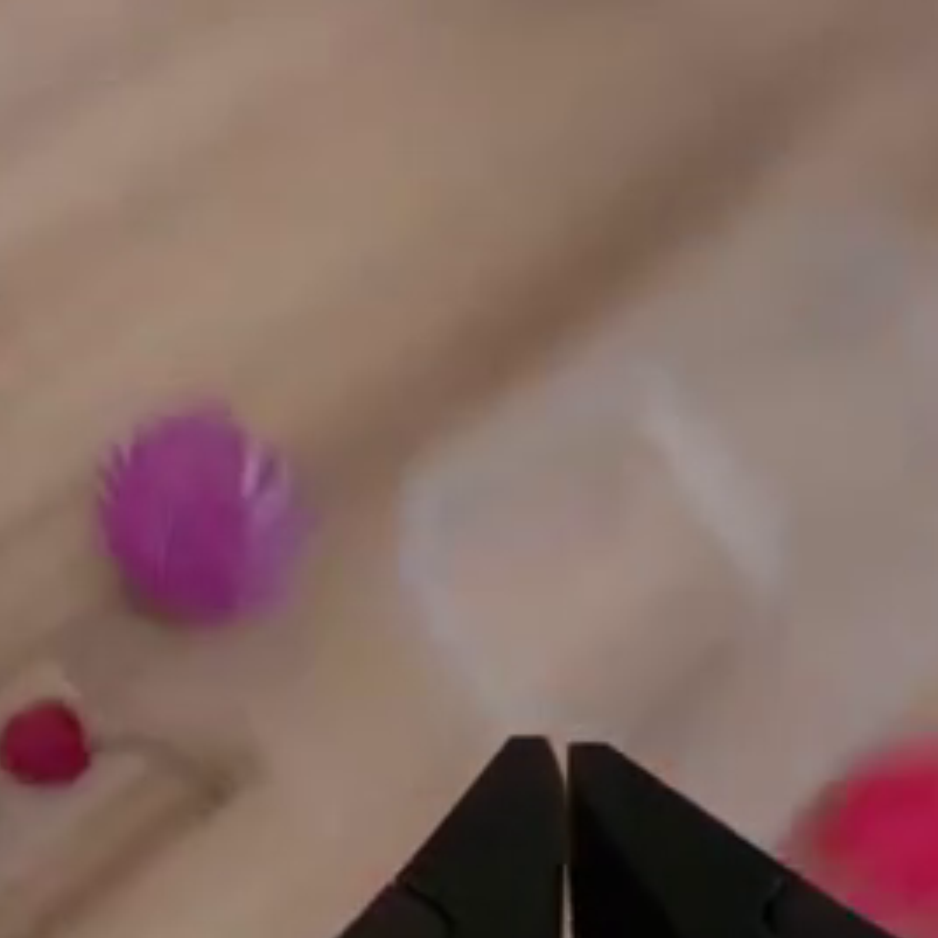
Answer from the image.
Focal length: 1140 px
Does the small pink ball fit in 3 cm of space side to side? True or false?
False

